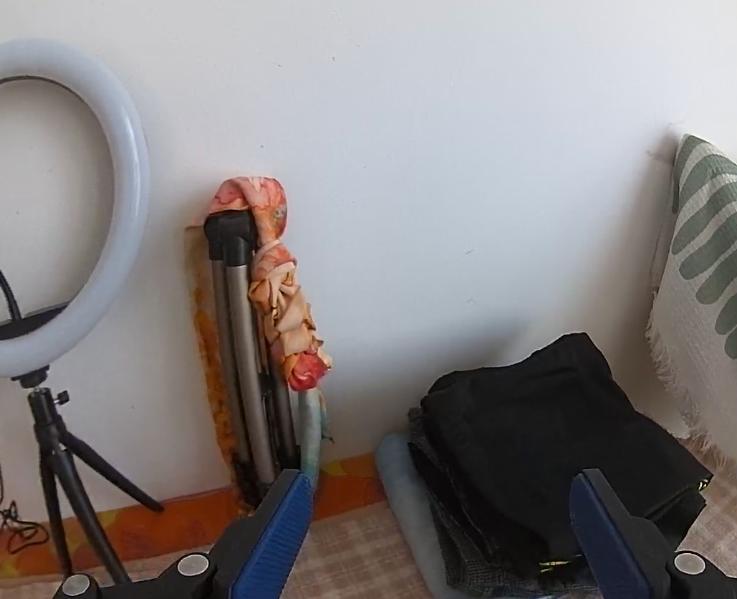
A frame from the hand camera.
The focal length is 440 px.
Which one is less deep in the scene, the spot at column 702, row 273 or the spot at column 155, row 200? spot at column 155, row 200
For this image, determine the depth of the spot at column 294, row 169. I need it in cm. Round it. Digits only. 37
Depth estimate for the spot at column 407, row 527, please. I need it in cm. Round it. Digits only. 37
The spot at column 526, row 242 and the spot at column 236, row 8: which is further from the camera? spot at column 526, row 242
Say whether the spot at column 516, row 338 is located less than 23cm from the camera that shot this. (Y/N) N
